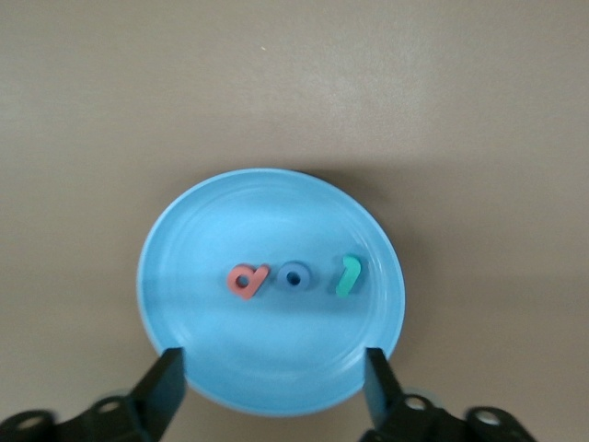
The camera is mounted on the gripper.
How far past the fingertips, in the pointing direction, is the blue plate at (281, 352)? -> Still 12.2 cm.
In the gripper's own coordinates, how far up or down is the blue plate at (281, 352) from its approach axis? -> It's 5.2 cm down in the gripper's frame.
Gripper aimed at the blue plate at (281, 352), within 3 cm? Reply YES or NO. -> NO
